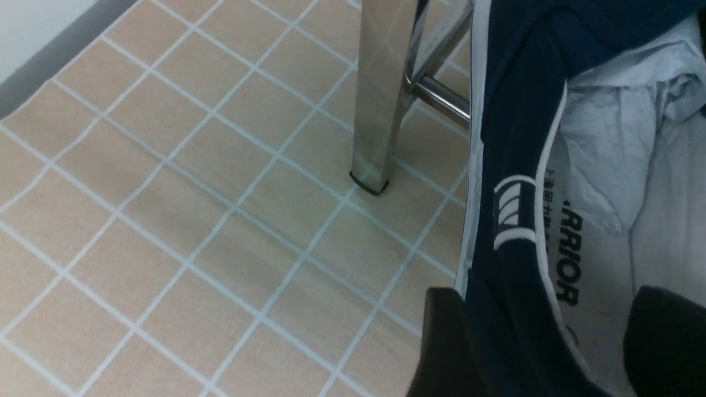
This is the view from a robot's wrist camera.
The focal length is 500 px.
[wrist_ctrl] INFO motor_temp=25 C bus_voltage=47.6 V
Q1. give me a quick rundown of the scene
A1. The camera looks down at a floor of beige tiles with pale grout lines. A shiny metal leg with a crossbar stands near the top middle, and dark blue and white fabric fills much of the right side. Two black gripper fingers show at the bottom right.

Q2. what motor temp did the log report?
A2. The log reported a motor temp of 25 C.

Q3. Estimate depth: the point at (304, 66).
A3. 31.8 centimetres

Q4. From the point at (598, 250), how far is the point at (523, 281)?
A4. 5.9 centimetres

Q5. Please report how much more distance separates the camera from the shelf leg at (381, 94) than from the point at (523, 281).
A5. 6.9 centimetres

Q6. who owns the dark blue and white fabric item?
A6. Can't tell who owns it from a photo.

Q7. Estimate, in the real 3D scene, the distance from the shelf leg at (381, 94) to the point at (321, 110).
A7. 10.4 centimetres

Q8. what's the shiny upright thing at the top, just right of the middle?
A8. a metal furniture leg

